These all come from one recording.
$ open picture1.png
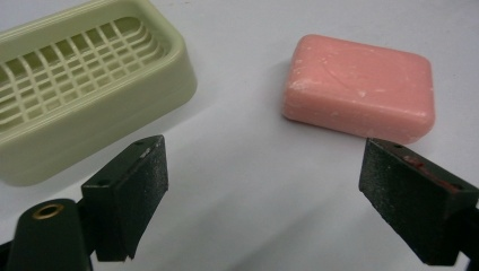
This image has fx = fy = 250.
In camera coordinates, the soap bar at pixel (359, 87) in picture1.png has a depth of 0.13 m.
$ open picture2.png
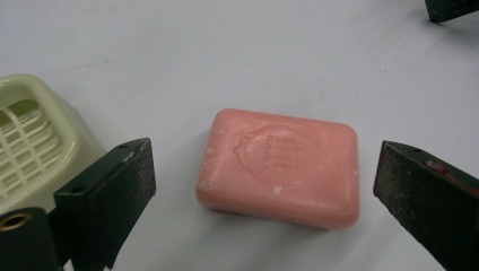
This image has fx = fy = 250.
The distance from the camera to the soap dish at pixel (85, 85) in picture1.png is 0.14 m.
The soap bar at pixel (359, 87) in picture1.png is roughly 0.07 m across.
